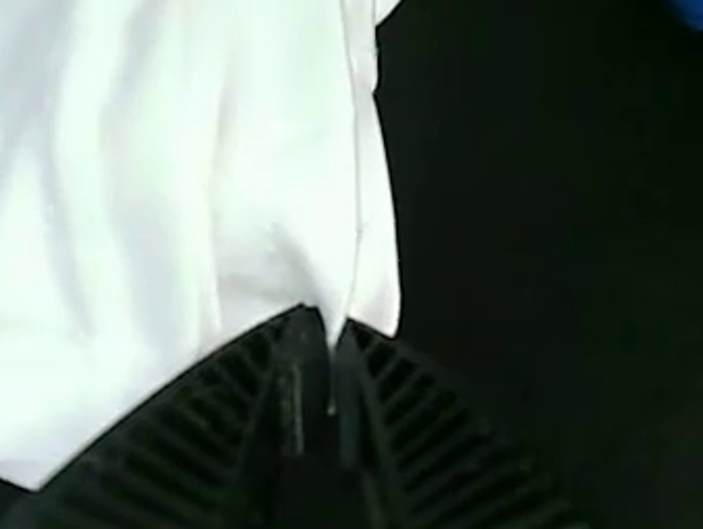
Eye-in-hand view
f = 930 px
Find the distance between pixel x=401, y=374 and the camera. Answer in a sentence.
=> The z-distance from the camera to pixel x=401, y=374 is 4.6 inches.
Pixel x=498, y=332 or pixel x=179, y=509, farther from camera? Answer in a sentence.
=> Given pixel x=498, y=332 and pixel x=179, y=509, the farther one from the lens is pixel x=498, y=332.
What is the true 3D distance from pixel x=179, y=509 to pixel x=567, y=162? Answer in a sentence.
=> The distance separating pixel x=179, y=509 and pixel x=567, y=162 is roughly 4.4 inches.
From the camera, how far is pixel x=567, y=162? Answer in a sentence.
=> From the lens, pixel x=567, y=162 is about 7.0 inches away.
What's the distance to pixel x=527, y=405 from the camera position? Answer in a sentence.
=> The camera is separated from pixel x=527, y=405 by 7.7 inches.
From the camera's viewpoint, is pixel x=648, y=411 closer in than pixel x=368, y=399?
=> no
